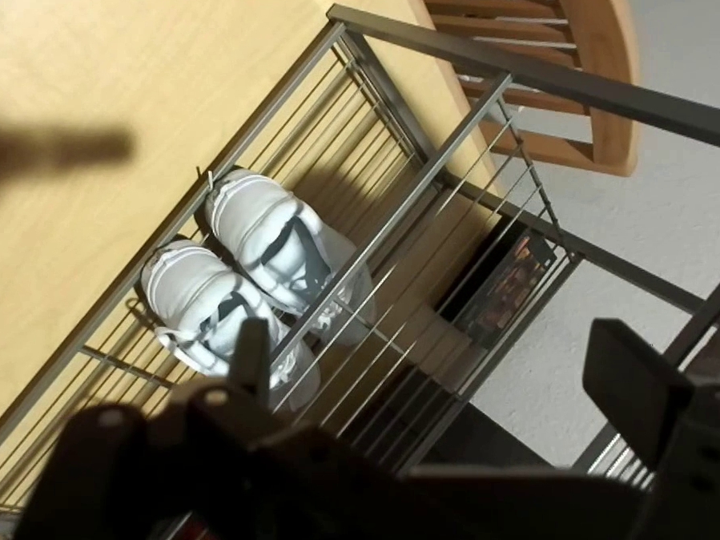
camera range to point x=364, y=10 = 60cm
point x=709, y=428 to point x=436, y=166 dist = 36cm
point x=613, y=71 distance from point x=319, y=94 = 40cm
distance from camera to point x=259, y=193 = 53cm
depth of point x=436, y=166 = 45cm
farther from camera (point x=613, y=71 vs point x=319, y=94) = Point x=613, y=71
